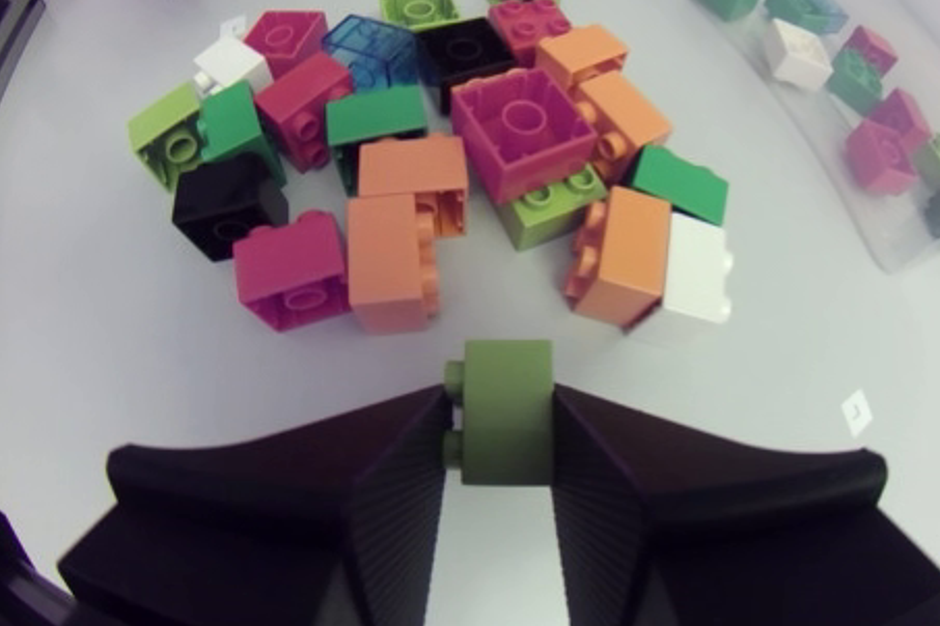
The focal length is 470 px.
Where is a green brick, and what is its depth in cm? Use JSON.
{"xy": [505, 382], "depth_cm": 9.5}
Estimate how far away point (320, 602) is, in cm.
3.2
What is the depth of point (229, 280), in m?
0.146
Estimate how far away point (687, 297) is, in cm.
12.4
